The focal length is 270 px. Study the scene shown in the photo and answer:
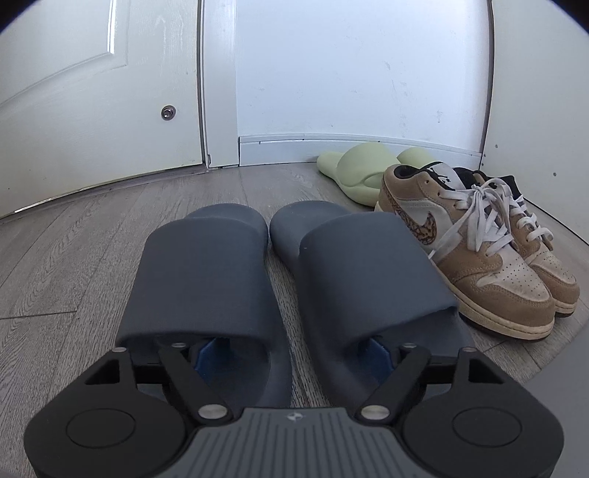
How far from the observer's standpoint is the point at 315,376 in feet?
0.530

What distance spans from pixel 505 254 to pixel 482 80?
732 mm

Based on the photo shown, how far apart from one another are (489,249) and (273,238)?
0.193m

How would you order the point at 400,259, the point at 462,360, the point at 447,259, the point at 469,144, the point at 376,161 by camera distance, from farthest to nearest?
the point at 469,144 > the point at 376,161 > the point at 447,259 > the point at 400,259 > the point at 462,360

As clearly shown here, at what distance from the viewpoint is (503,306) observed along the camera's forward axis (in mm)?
173

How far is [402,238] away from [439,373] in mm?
89

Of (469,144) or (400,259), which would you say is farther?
(469,144)

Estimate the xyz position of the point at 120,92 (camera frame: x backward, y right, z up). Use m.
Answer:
(-0.382, -0.351, 0.325)

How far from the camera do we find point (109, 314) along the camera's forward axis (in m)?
0.195

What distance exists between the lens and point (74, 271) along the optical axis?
23.7 centimetres

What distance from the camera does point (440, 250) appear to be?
0.719 feet

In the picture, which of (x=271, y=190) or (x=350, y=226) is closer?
(x=350, y=226)

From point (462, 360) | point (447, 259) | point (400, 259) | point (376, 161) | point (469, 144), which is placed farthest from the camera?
point (469, 144)

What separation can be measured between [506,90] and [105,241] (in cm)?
101.5

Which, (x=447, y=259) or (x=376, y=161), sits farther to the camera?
(x=376, y=161)

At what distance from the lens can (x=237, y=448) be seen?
0.042 meters

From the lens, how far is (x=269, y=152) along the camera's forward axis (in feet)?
1.764

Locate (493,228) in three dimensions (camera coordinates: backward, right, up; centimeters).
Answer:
(-20.8, 18.1, 2.7)

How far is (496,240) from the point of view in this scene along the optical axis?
0.201 meters

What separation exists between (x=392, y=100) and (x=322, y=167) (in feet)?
0.899

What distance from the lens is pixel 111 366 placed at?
0.213ft

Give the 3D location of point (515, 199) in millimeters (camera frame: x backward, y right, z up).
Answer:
(-248, 260, 69)

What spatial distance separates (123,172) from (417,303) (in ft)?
1.925
